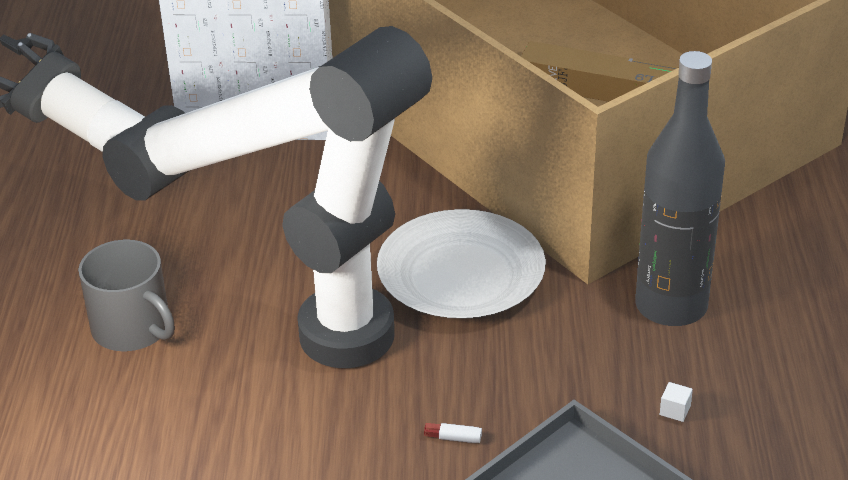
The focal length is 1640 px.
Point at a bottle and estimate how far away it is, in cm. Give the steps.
Location: (681, 205)
Opposite edges: (645, 184), (721, 192)
Size in pixels = sqrt((721 - 645)^2 + (192 - 184)^2) = 76 px
Actual size: about 7.4 cm
Distance from the camera = focal length * actual size / size in pixels = 1640 * 7.4 / 76 = 159.7 cm
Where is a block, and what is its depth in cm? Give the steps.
Location: (676, 401)
Opposite edges: (671, 417), (680, 385)
Size in pixels = sqrt((680 - 671)^2 + (417 - 385)^2) = 33 px
Actual size: about 3.2 cm
Distance from the camera = focal length * actual size / size in pixels = 1640 * 3.2 / 33 = 159.0 cm
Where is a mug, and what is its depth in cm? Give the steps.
Location: (130, 307)
Opposite edges: (113, 241), (137, 349)
Size in pixels = sqrt((137 - 113)^2 + (349 - 241)^2) = 111 px
Actual size: about 11.5 cm
Distance from the camera = focal length * actual size / size in pixels = 1640 * 11.5 / 111 = 169.9 cm
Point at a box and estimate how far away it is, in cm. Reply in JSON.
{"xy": [593, 70], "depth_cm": 198.7}
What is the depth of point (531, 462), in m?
1.544
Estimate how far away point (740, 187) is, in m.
1.838
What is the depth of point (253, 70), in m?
1.898
